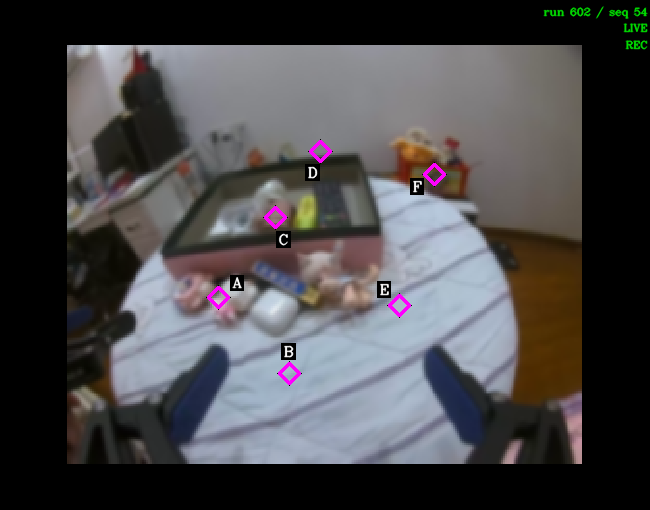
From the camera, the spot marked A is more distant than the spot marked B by 73 mm.
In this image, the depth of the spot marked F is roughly 925 mm.
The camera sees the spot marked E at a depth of 218 mm.
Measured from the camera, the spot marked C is 278 mm away.
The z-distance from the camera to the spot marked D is 1157 mm.
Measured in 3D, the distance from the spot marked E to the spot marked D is 1117 mm.
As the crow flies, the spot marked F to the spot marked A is 1001 mm.
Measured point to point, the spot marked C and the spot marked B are 179 mm apart.
